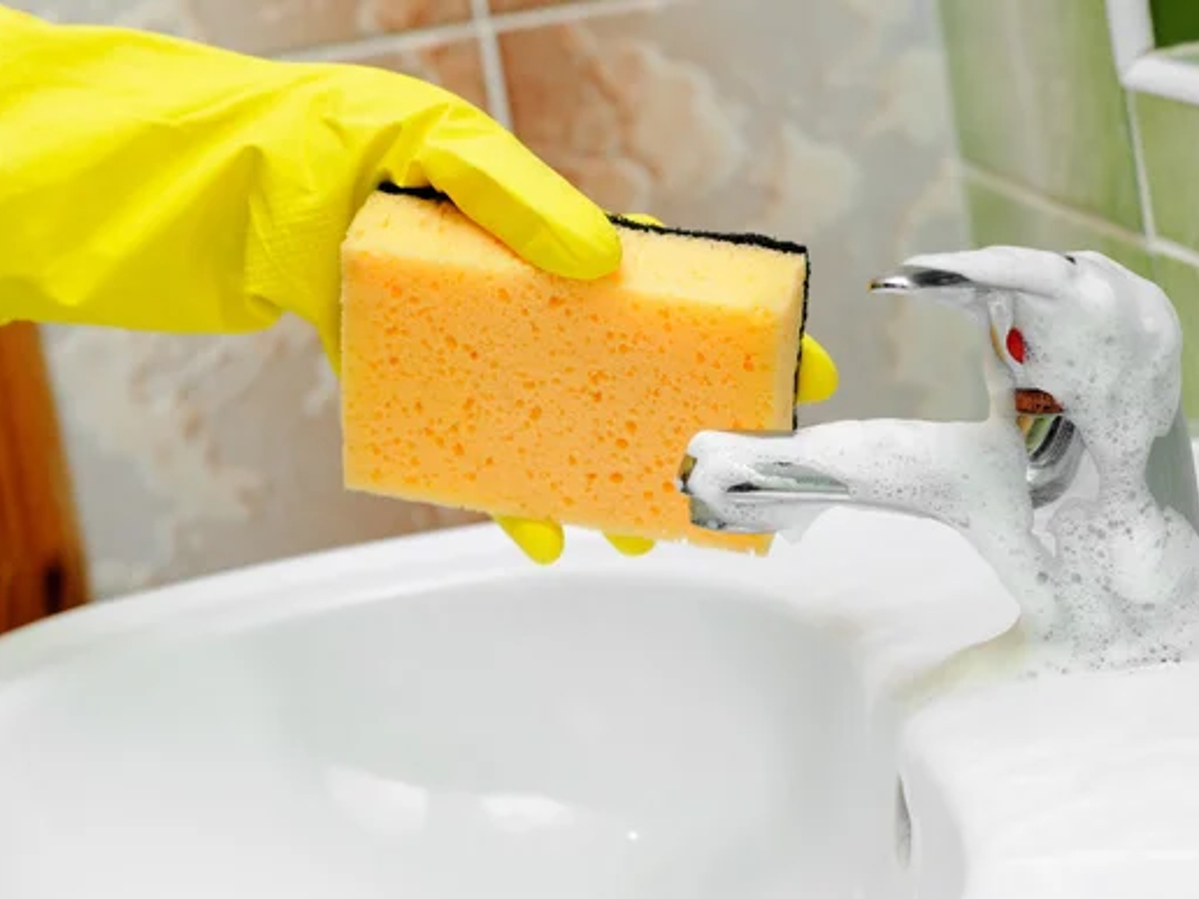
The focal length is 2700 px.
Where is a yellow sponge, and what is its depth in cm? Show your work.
Location: (556, 365)
Endpoints: (342, 365), (793, 370)
Size in pixels = √((793 - 342)² + (370 - 365)²) = 451 px
Actual size ≈ 12.9 cm
Depth = focal length × actual size / size in pixels = 2700 × 12.9 / 451 = 77.2 cm
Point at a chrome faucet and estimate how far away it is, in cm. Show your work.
Location: (1032, 433)
Endpoints: (688, 447), (1190, 447)
Size in pixels = 1190 - 688 = 502 px
Actual size ≈ 13.0 cm
Depth = focal length × actual size / size in pixels = 2700 × 13.0 / 502 = 69.9 cm
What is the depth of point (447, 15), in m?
1.03
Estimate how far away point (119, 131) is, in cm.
81.4
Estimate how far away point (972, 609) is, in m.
0.78
